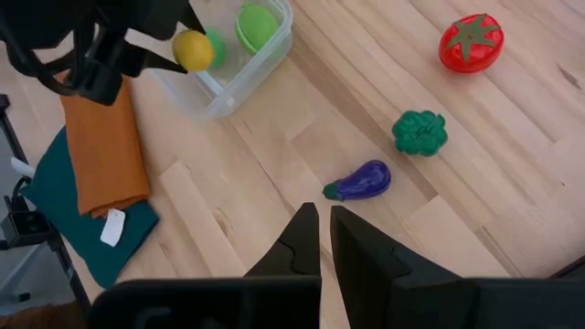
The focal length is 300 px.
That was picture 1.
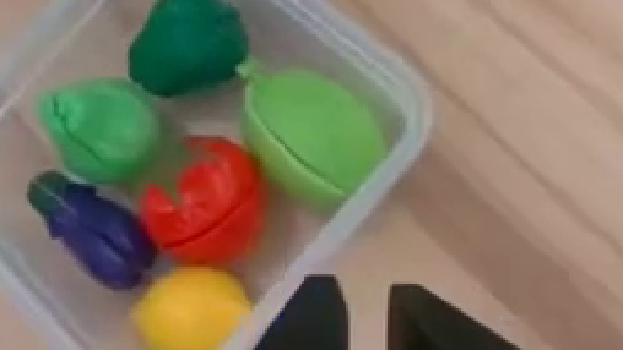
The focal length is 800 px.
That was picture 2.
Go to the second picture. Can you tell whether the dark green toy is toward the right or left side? left
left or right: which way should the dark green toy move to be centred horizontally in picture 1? left
